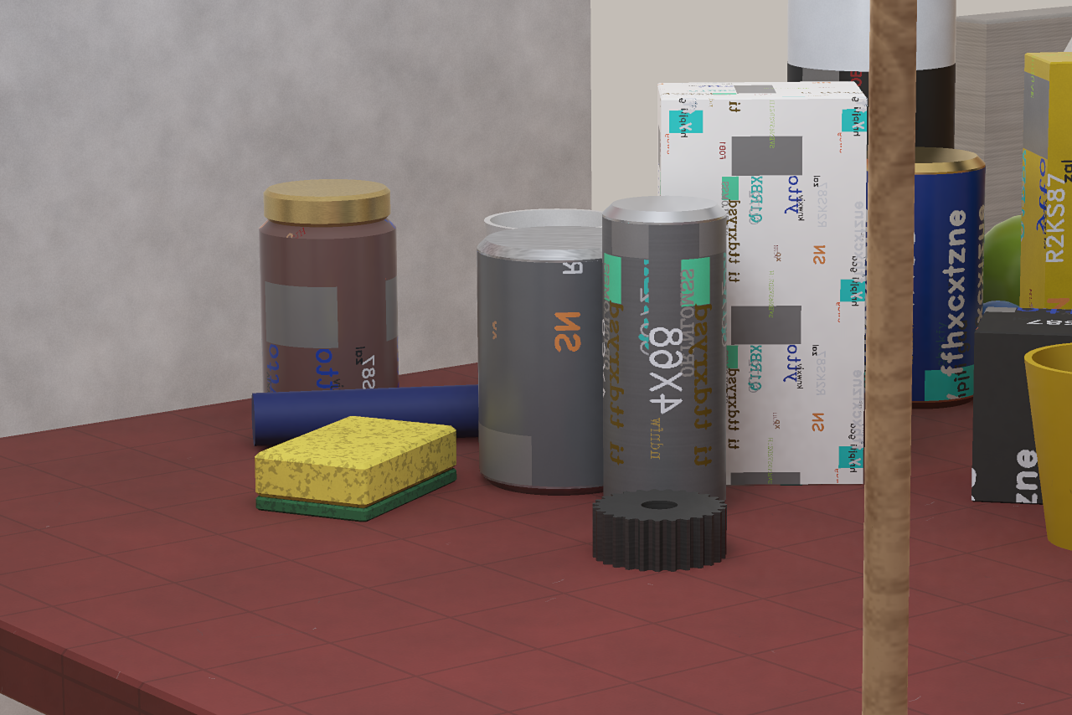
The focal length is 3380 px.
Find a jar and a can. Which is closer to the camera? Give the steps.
Jar: at (328, 286), depth ~ 163.5 cm
Can: at (541, 360), depth ~ 147.6 cm
Depths: 147.6 < 163.5
Closer to the camera: can
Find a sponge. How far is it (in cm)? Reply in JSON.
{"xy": [355, 468], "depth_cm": 144.2}
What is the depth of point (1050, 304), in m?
1.550
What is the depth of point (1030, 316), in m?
1.491
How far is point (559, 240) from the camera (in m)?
1.493
